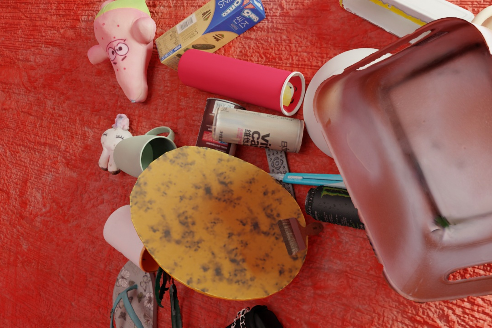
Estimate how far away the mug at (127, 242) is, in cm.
73.1
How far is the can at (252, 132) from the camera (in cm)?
64.5
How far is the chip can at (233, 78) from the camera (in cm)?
70.4
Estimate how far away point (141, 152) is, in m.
0.72
